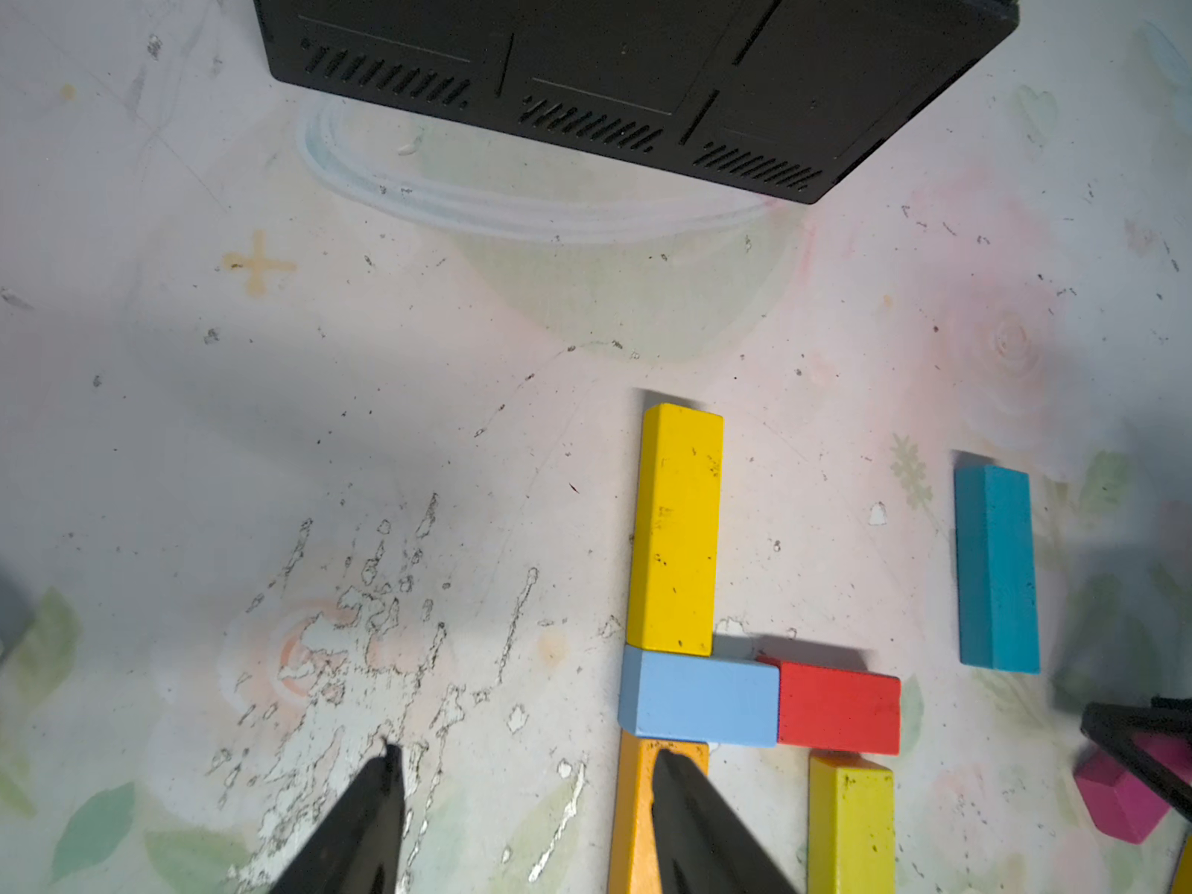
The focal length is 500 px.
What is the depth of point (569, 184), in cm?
21.8
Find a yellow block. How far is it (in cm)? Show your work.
Position in the image: (674, 531)
Opposite edges: (636, 526), (718, 532)
Size in the image = sqrt((718 - 636)^2 + (532 - 526)^2) = 82 px
Actual size ≈ 3.3 cm
Depth = focal length * actual size / size in the image = 500 * 3.3 / 82 = 20.1 cm
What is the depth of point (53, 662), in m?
0.152
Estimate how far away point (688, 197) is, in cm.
23.3
